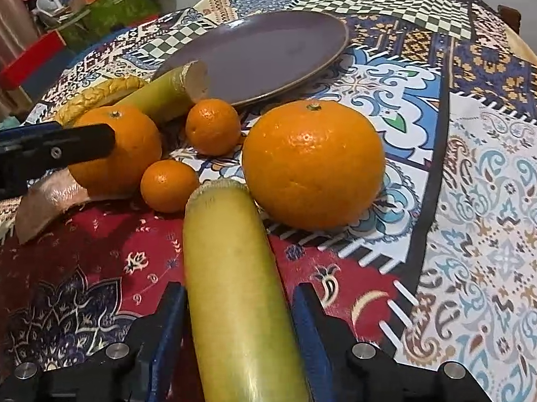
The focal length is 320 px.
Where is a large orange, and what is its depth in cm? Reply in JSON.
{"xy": [314, 160], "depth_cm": 11.8}
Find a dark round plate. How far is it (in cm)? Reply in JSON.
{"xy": [261, 55], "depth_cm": 27.8}
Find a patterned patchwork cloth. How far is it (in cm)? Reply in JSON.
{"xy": [452, 268], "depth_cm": 12.1}
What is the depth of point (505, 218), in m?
0.13
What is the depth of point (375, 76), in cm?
20.8
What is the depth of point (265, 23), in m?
0.31
